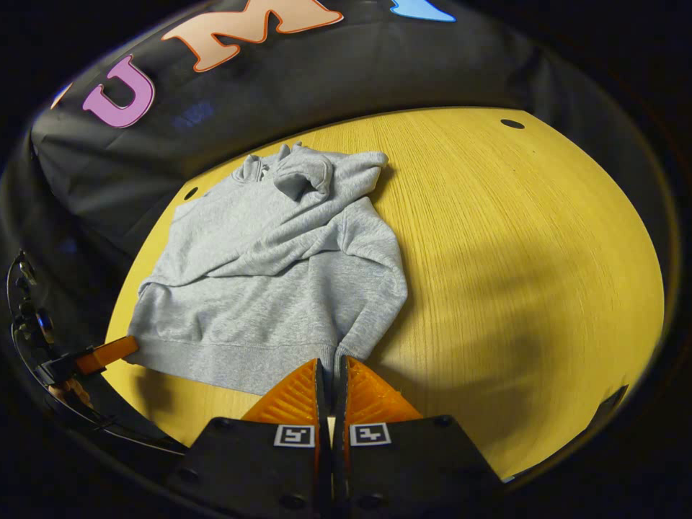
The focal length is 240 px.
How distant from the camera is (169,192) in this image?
589 mm

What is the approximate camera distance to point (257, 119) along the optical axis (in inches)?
16.98

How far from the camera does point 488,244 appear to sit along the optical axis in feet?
0.646

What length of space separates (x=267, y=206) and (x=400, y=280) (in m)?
0.211

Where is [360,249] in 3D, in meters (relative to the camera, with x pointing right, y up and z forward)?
(0.013, 0.010, 0.209)

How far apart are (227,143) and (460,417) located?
0.719 m

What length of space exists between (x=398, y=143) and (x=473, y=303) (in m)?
0.320

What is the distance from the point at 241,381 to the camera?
0.549 ft

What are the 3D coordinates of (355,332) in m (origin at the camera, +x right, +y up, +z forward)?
(0.007, -0.061, 0.163)

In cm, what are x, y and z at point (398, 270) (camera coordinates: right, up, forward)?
(4.3, -1.0, 18.4)

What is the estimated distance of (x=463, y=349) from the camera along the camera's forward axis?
0.152m

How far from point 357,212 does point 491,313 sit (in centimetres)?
16.3

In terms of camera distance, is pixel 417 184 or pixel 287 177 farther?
pixel 417 184

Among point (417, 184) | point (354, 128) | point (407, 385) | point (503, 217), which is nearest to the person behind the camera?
point (407, 385)

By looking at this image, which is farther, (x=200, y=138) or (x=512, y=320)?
(x=200, y=138)

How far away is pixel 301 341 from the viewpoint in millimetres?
173

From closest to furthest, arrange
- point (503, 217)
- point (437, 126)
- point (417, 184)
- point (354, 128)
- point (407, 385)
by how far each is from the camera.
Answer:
point (407, 385), point (503, 217), point (417, 184), point (437, 126), point (354, 128)

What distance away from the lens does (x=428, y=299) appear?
0.186 metres

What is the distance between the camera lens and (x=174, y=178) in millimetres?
553

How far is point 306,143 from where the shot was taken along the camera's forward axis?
454mm

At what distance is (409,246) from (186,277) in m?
0.292

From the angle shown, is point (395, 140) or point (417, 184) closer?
point (417, 184)

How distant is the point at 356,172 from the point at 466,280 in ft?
0.572
